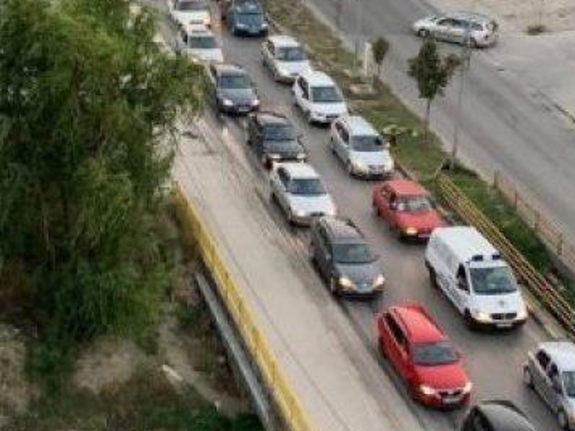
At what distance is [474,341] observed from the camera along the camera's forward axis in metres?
35.7

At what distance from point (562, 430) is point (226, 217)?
41.8 feet

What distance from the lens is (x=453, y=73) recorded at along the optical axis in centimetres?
5232

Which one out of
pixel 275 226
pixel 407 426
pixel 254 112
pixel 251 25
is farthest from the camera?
pixel 251 25

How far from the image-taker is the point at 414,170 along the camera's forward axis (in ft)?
153

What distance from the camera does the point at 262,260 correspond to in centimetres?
3866

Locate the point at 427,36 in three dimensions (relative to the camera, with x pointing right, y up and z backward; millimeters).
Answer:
(5627, 7221, -59738)

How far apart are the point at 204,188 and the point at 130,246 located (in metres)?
8.00

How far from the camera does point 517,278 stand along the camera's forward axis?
39.7m

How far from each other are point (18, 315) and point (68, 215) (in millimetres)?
3270

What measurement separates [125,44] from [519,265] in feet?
40.5

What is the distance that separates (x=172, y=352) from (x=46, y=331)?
3.08 m

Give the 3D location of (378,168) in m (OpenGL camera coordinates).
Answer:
(2.76, 1.41, -44.88)

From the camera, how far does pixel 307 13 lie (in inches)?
2462

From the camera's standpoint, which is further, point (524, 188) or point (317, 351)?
point (524, 188)

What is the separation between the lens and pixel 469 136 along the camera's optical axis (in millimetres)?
50192

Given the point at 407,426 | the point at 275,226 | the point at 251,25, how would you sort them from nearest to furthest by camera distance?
the point at 407,426
the point at 275,226
the point at 251,25

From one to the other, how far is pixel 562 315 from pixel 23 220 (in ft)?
44.4

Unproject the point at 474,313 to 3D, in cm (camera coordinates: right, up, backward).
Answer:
(449, -237, -3572)

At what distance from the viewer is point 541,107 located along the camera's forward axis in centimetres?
5376

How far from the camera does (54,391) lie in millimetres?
35053

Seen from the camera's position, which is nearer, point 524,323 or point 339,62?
point 524,323
